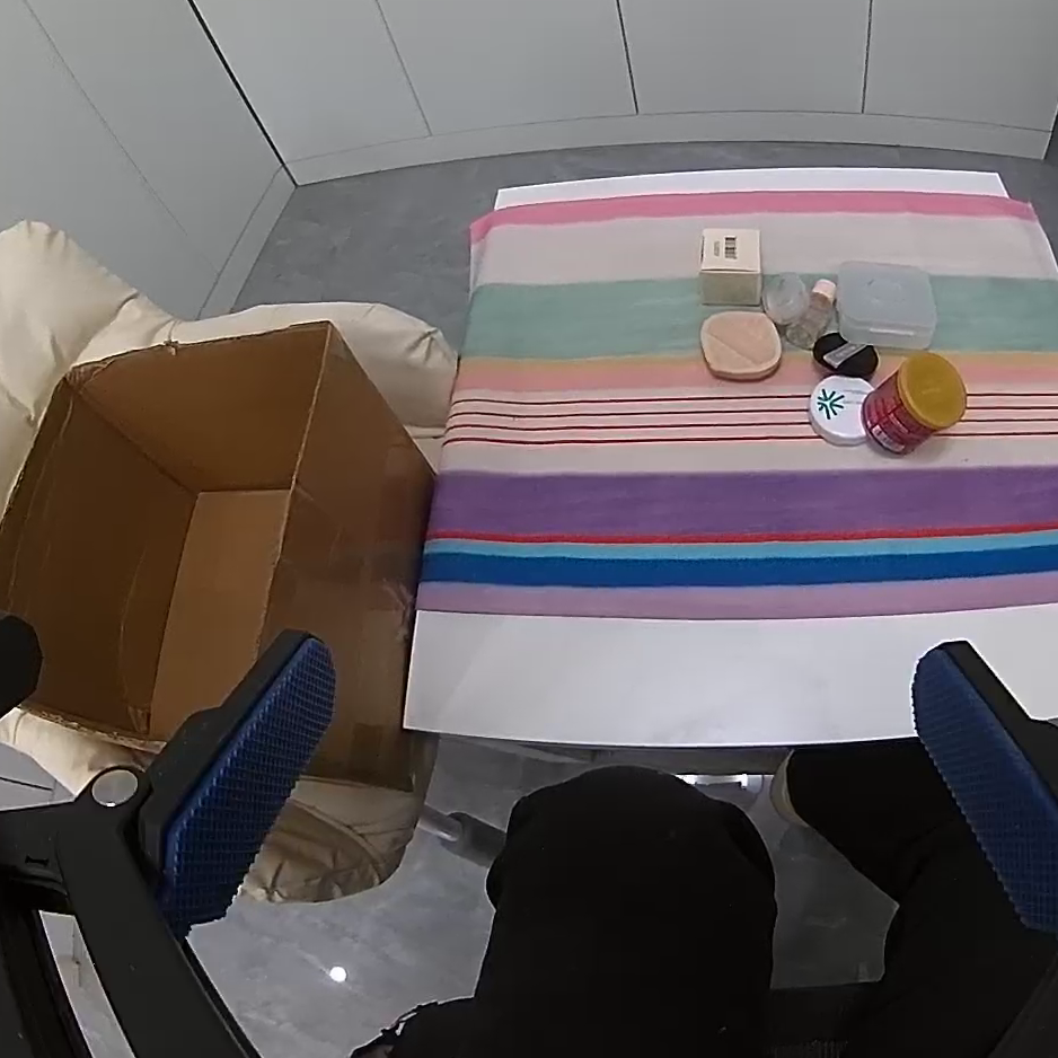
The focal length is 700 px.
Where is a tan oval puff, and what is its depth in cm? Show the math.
Pixel: (740, 345)
Endpoints: (701, 346), (782, 346)
Size in pixels = 782 - 701 = 81 px
True size ~ 6.6 cm
Distance from the camera = focal length * true size / size in pixels = 700 * 6.6 / 81 = 57.0 cm
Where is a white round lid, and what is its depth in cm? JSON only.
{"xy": [838, 410], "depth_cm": 51.2}
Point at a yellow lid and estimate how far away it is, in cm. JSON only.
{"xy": [915, 404], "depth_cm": 44.4}
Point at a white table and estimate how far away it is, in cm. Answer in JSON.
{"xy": [774, 678], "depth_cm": 44.1}
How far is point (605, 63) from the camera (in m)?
1.243
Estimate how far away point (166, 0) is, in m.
0.999
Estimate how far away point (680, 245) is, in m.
0.636
